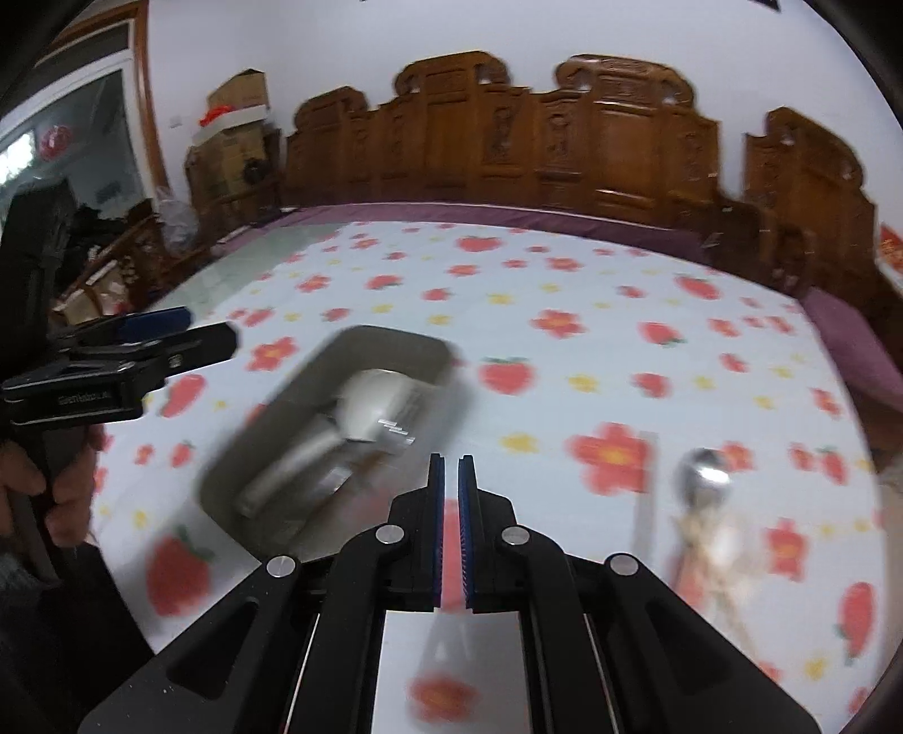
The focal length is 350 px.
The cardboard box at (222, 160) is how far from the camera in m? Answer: 1.294 m
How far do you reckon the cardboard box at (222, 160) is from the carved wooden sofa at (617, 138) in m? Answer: 1.891 m
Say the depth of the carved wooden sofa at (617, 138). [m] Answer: 0.882 m
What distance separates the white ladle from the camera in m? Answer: 0.277 m
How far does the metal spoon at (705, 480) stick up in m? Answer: 0.020 m
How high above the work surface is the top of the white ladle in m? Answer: 0.033 m
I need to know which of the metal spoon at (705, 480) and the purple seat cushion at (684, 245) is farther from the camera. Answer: The purple seat cushion
